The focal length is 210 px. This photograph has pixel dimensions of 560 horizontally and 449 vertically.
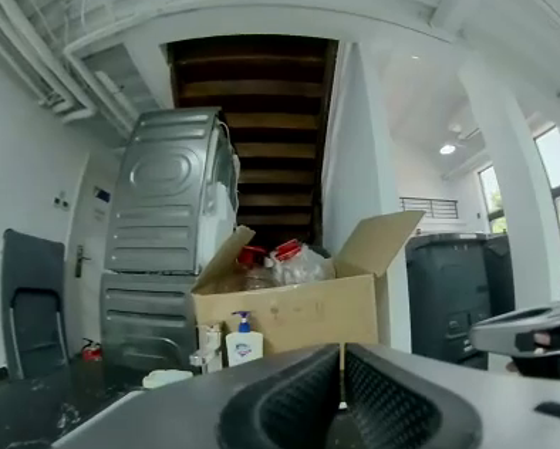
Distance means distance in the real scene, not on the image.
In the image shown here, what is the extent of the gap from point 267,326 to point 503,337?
53.6cm

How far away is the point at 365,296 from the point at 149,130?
1284 millimetres

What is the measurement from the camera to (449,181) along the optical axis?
5.34 metres

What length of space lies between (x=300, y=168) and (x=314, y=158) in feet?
0.83

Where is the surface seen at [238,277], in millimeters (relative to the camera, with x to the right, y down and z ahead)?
(-184, 226, 924)

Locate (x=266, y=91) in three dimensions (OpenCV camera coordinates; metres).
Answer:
(-0.149, -1.058, 1.609)

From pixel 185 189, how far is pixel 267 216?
1.57m

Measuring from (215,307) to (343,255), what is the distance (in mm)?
643

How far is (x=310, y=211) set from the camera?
2386mm

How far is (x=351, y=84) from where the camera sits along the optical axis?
1.33m

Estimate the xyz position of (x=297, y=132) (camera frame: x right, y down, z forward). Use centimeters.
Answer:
(13.3, -81.7, 184.4)

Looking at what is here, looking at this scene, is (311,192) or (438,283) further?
(311,192)

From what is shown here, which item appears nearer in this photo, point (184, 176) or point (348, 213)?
point (184, 176)

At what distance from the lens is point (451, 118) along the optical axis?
3474 mm

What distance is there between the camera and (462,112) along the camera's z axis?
3.18 m

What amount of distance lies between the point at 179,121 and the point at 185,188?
39.5 cm

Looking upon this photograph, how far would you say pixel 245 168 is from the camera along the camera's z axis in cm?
220.5

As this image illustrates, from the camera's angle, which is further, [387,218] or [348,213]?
[348,213]

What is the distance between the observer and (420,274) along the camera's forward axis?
0.92 metres

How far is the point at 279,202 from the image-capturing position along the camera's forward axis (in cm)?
232.1

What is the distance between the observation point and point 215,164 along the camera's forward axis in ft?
3.58

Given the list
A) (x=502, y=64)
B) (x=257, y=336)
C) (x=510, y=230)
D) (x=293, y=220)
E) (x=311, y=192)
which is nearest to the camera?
(x=257, y=336)

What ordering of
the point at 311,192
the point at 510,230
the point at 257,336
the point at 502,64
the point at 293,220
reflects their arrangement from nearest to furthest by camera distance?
the point at 257,336
the point at 510,230
the point at 502,64
the point at 311,192
the point at 293,220
